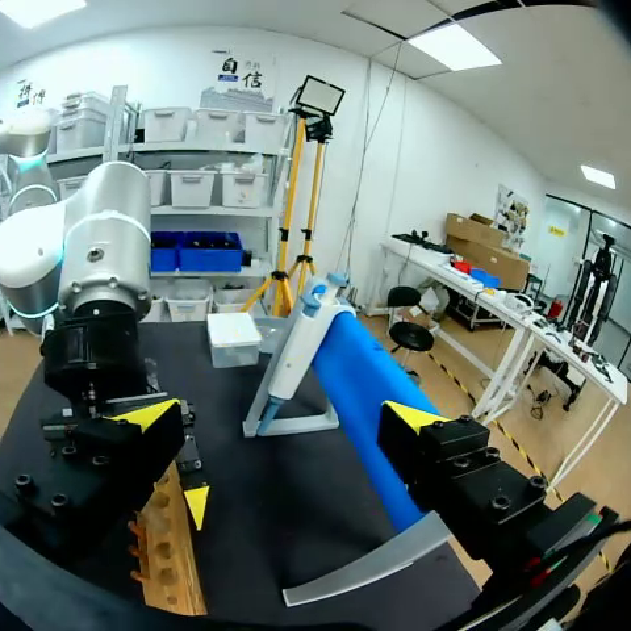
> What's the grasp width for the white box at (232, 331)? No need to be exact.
10 cm.
